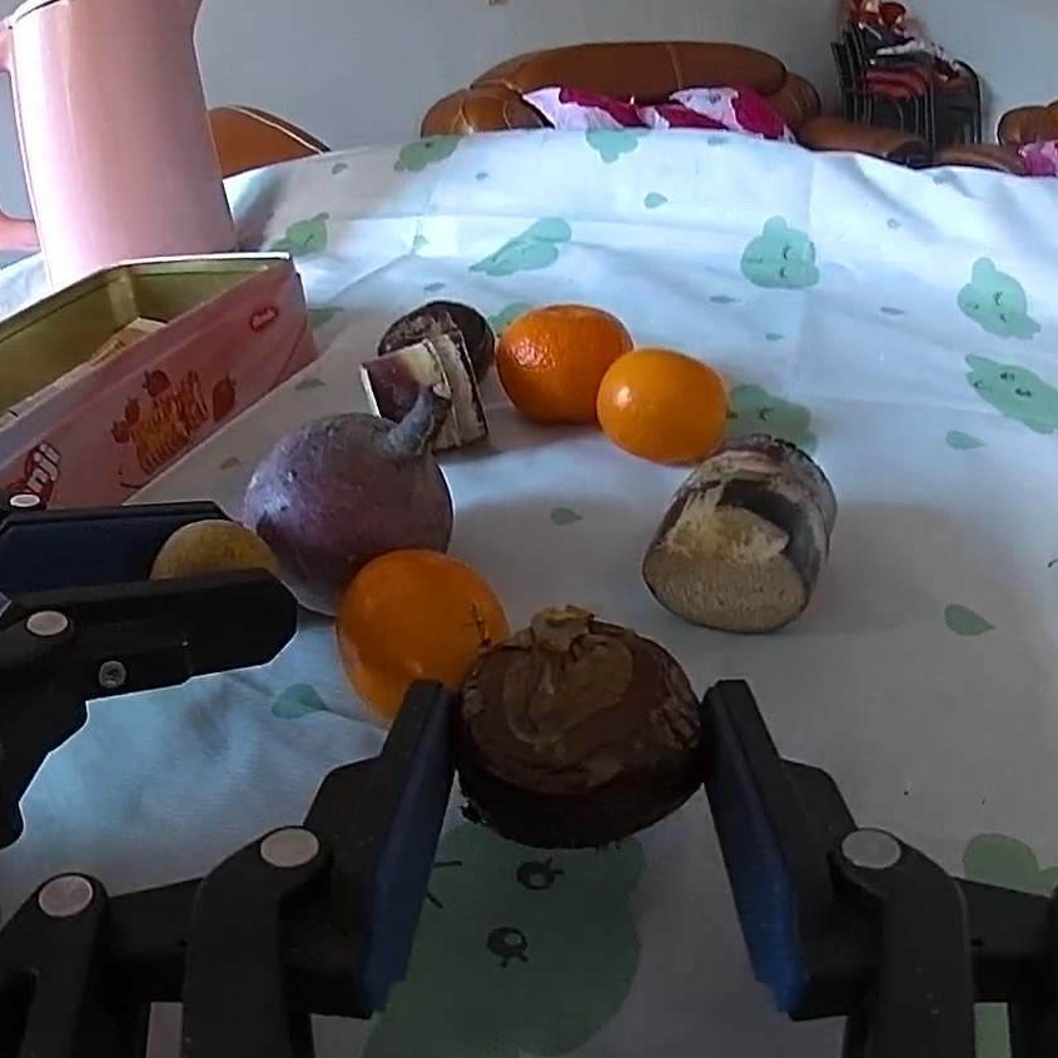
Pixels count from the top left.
> If this photo were printed on clear film and viewed from the front, would the dark brown fruit located at (x=580, y=723) be on the left or right of the purple-pink fruit located at (x=344, y=491)?
right
> Along the camera's left-right direction, which way would the dark brown fruit located at (x=580, y=723) have to move to get closer to the purple-pink fruit located at (x=344, y=491): right or left?
left
> Reading the picture as a north-up map, is the dark brown fruit located at (x=580, y=723) further south than the purple-pink fruit located at (x=344, y=491)?
yes
> If the camera were focused on the purple-pink fruit located at (x=344, y=491), would switching to the dark brown fruit located at (x=580, y=723) mean focusing farther away?
no
> If a grayscale depth render shows close things white and distant things black, which would be whiter, the dark brown fruit located at (x=580, y=723) or the purple-pink fruit located at (x=344, y=491)?
the dark brown fruit
